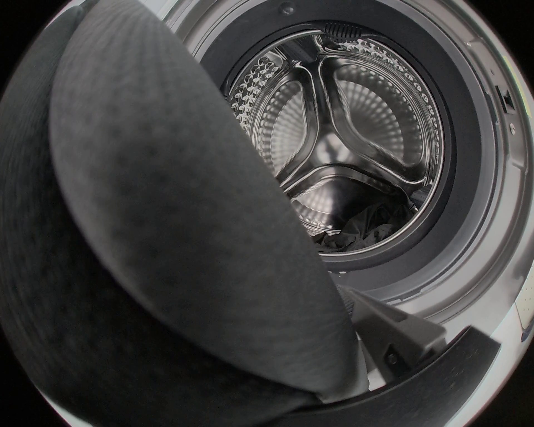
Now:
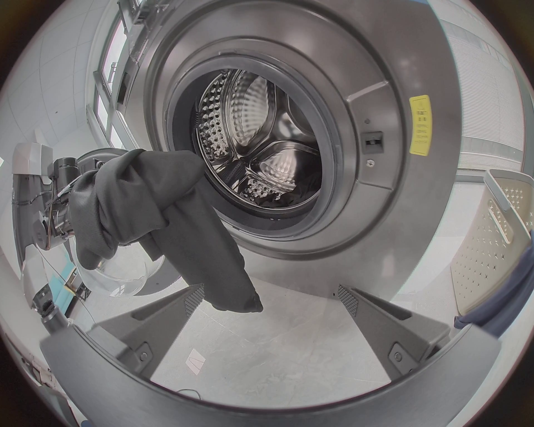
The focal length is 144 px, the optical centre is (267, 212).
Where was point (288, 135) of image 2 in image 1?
[327, 161]
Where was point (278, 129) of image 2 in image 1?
[316, 154]
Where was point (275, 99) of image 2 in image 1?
[317, 117]
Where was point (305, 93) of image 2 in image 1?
moved
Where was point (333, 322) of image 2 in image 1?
out of view
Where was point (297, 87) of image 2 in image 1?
moved
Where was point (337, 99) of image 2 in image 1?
moved
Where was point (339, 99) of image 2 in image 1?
moved
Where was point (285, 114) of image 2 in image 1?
[330, 134]
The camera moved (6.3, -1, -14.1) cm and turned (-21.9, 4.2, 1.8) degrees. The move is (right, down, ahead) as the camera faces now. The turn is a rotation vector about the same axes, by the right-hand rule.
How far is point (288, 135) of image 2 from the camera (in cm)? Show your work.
Same point in image 1: (327, 161)
Lens distortion: too large to triangulate
Depth ≈ 40.6 cm
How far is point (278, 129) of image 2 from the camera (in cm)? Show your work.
Same point in image 1: (316, 154)
Lens distortion: too large to triangulate
Depth ≈ 40.1 cm
